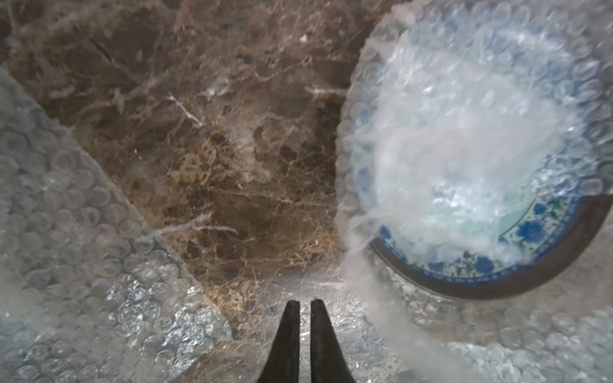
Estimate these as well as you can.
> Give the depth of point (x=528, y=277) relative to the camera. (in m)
0.119 m.
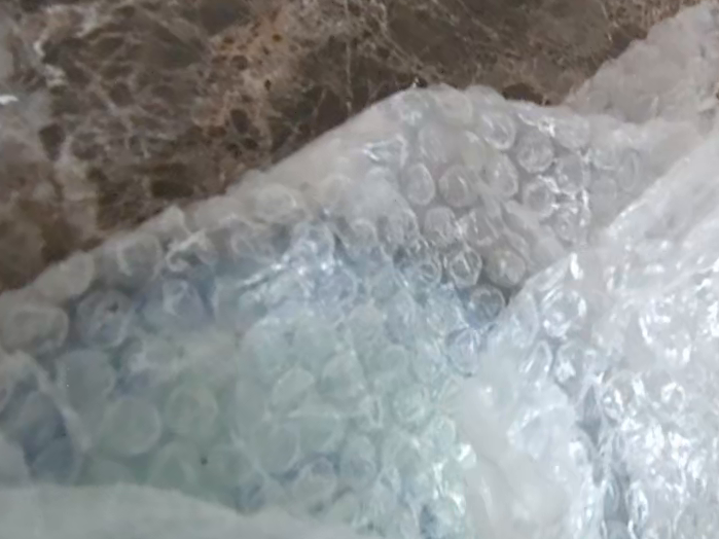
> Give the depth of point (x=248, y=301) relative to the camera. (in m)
0.142 m.
